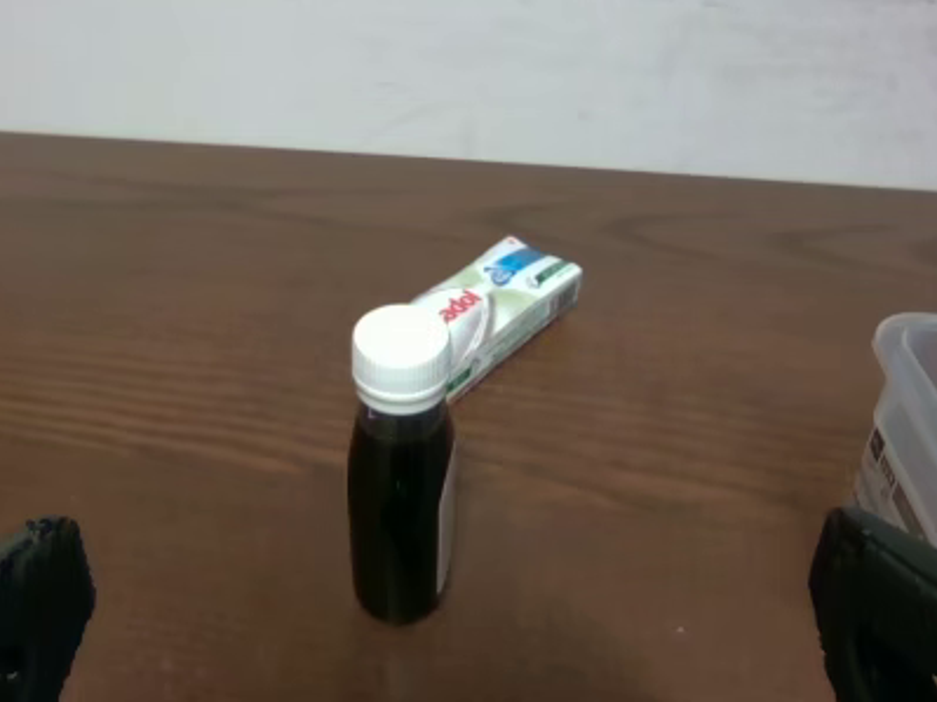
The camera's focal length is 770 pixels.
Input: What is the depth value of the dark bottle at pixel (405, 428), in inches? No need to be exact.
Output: That's 9 in.
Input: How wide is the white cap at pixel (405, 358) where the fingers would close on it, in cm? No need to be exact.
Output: Maybe 3 cm.
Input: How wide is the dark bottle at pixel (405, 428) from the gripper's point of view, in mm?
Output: Close to 34 mm.
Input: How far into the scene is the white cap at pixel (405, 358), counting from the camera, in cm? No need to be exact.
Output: I'd say 23 cm.
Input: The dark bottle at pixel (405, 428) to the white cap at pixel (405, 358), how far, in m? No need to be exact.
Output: About 0.02 m.
